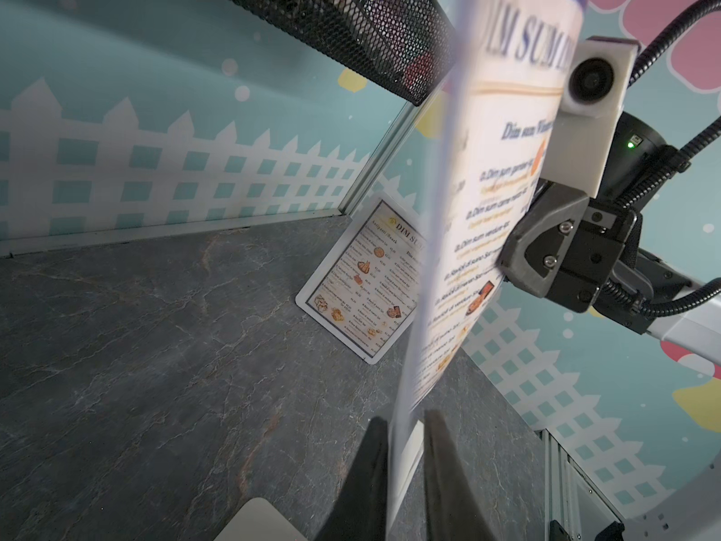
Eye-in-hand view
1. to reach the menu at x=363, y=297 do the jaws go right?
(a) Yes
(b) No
b
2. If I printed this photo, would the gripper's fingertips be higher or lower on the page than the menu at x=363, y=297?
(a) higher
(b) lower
b
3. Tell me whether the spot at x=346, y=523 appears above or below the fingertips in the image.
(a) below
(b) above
a
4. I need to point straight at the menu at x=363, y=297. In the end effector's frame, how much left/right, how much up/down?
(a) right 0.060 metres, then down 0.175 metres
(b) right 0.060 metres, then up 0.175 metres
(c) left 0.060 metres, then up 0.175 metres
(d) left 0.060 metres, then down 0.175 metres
d
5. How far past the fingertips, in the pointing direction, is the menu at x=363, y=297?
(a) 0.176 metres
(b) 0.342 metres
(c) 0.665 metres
b
